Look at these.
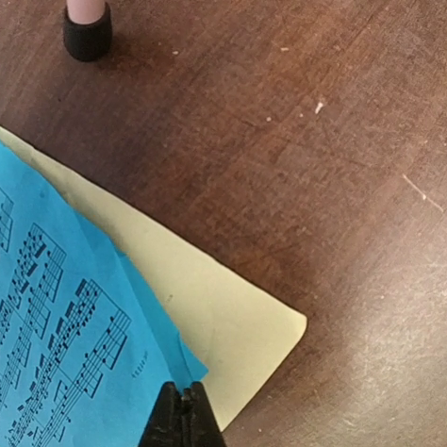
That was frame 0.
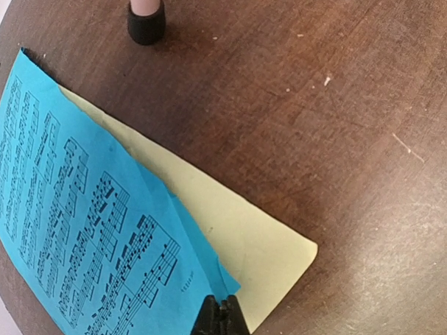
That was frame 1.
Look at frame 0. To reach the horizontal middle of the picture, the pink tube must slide right.
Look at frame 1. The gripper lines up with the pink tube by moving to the left.
